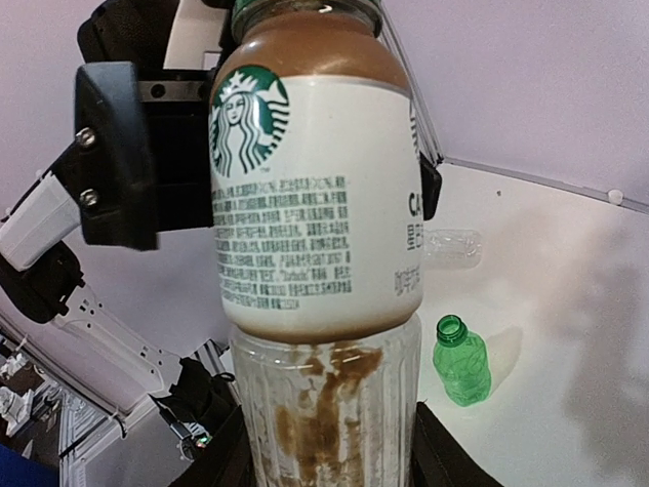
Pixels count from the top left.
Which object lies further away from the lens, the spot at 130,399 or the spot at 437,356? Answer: the spot at 130,399
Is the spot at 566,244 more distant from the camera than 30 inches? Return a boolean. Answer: false
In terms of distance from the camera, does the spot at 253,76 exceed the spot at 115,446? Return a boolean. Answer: false
